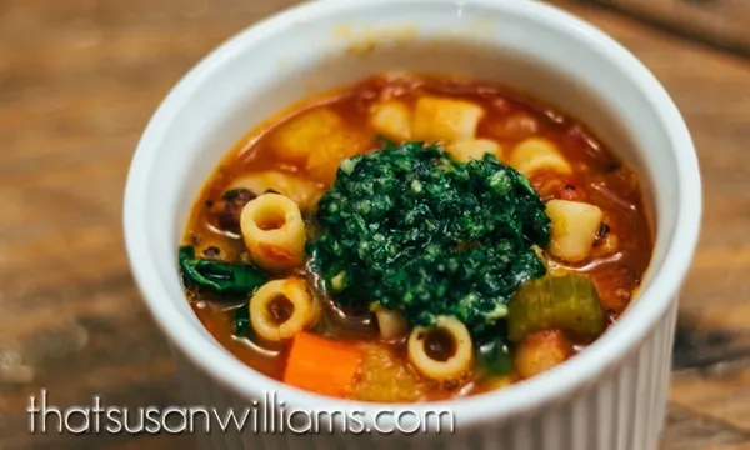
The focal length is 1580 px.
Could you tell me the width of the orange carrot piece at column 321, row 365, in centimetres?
It's about 1.1 centimetres across.
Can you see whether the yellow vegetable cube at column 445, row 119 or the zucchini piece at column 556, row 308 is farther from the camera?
The yellow vegetable cube, by depth.
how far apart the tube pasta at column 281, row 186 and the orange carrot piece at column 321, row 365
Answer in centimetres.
Best guess: 4.6 centimetres.
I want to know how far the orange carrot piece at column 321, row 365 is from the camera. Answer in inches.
Looks like 10.0 inches.
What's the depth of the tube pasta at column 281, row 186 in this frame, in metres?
The depth is 0.289 metres.
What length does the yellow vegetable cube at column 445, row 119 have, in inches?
0.5 inches.
